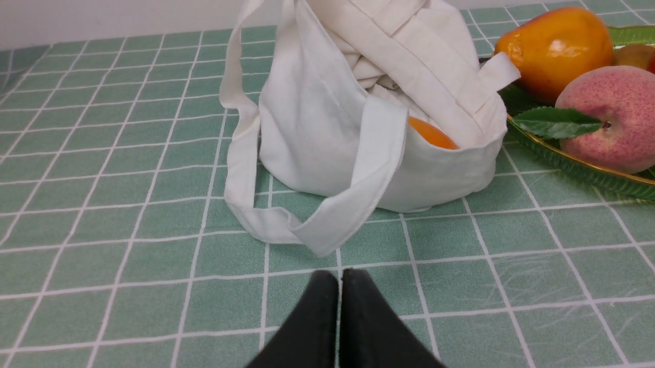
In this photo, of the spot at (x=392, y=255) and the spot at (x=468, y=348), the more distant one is the spot at (x=392, y=255).
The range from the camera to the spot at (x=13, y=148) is 0.41 m.
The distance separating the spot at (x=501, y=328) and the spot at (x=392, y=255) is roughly 0.08 m.
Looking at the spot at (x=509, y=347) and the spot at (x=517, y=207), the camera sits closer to the spot at (x=509, y=347).
